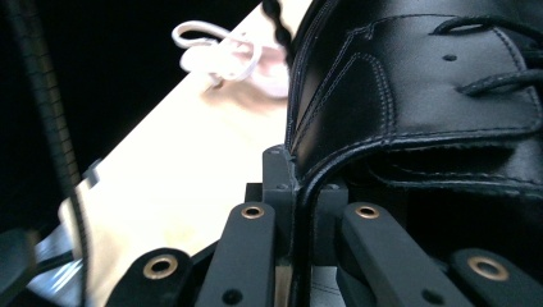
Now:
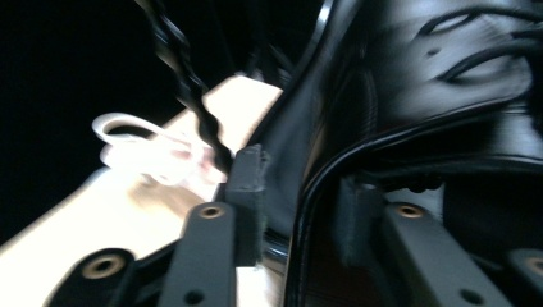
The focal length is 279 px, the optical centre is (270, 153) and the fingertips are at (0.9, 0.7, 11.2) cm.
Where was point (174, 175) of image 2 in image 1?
[240, 72]
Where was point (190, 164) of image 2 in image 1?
[252, 63]
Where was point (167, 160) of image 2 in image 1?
[232, 61]
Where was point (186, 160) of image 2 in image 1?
[248, 60]
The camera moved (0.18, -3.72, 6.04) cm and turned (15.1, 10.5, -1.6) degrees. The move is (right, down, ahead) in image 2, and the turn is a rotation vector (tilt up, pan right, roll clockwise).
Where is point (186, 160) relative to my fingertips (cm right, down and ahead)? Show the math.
Same point in image 1: (248, 60)
Lens distortion: small
Corrected for the turn = (248, 60) rotated by (-15.1, -10.5, 1.6) degrees = (199, 134)
Shift in y = 134 - 160 = -26 px
Pixels from centre = 134 - 153 = -19 px
Depth = (focal length · move down - pixels from centre · move ahead) / shift = (279 · (-3.72) - (-19) · 6.04) / (-26) = (-1037.88 - (-114.76)) / (-26) = -923.12 / (-26) = 35.5 cm
Right of the camera = (x - centre x) · depth / focal length = (186 - 270) · 35.5 / 279 = -10.7 cm
Down from the camera = (y - centre y) · depth / focal length = (160 - 153) · 35.5 / 279 = 0.9 cm
From the fingertips = (right, down, depth) - fingertips = (-10.7, 0.9, 35.5) - (0.9, 0.7, 11.2) = (-11.6, 0.2, 24.3) cm
Between the fingers? no
